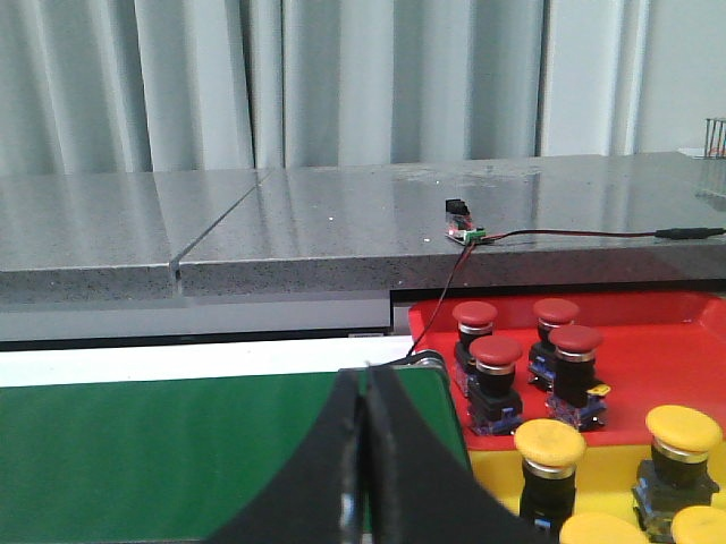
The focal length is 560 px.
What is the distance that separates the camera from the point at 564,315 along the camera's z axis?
0.463 meters

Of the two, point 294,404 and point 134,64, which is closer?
point 294,404

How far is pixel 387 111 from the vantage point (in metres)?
1.171

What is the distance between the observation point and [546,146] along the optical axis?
3.871 feet

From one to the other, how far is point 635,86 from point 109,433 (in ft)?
3.715

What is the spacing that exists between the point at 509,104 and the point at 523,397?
845mm

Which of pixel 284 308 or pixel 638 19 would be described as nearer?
pixel 284 308

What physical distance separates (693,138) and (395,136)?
614 millimetres

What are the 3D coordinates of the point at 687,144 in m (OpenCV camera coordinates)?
(0.680, -0.237, 1.167)

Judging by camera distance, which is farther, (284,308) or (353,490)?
(284,308)

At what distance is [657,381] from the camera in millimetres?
499

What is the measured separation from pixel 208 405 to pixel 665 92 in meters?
1.132

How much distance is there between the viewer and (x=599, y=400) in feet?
1.407

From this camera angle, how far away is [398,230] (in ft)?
2.167

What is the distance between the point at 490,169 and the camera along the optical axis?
3.445ft

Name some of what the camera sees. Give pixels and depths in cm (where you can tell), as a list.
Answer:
- green belt (169,448): 33.1 cm
- red wire (459,263)
- red tray (647,357): 53.8 cm
- yellow tray (608,476): 37.4 cm

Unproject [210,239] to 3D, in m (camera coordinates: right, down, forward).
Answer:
(-0.175, -0.023, 0.657)

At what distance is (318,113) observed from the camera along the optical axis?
118.9cm
